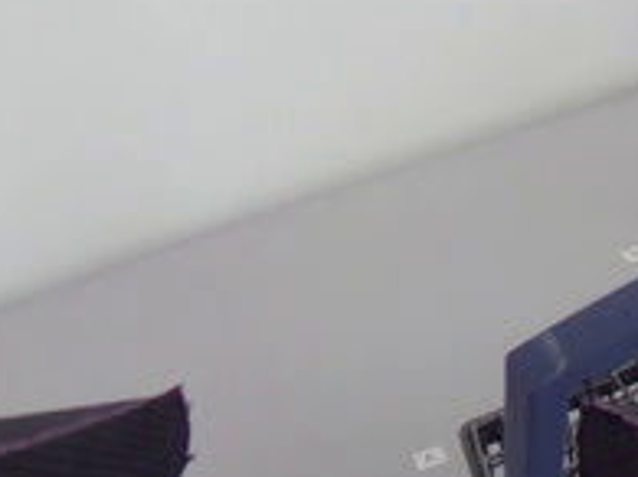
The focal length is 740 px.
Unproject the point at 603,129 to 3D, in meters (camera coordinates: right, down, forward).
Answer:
(0.289, -0.112, 0.712)

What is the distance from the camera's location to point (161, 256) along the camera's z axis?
2.401 ft

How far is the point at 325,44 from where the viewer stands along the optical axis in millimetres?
698

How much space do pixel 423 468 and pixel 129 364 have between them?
0.912 feet

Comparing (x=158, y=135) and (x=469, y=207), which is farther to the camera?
(x=158, y=135)

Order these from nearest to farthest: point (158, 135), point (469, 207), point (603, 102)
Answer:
point (469, 207)
point (158, 135)
point (603, 102)

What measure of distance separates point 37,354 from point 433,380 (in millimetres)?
372

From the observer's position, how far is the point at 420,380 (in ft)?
1.587

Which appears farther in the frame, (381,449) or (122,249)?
(122,249)

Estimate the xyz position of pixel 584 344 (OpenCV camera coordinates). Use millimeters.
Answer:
(64, 26, 170)

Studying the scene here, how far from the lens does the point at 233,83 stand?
699mm

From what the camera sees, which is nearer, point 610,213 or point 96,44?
point 610,213

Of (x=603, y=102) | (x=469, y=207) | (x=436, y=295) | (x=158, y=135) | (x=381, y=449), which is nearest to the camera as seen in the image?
(x=381, y=449)

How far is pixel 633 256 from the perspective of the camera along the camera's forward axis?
0.524m

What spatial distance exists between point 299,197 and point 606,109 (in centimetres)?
34.2

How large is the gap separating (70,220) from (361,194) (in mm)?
297

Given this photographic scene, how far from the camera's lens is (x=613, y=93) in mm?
788

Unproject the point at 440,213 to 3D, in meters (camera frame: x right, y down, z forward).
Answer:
(0.108, -0.022, 0.656)

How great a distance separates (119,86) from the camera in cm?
67.7

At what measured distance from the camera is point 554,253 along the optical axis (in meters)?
0.560

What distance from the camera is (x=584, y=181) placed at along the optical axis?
63.8cm

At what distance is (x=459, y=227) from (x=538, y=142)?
162 millimetres

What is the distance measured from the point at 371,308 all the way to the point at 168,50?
0.312 metres
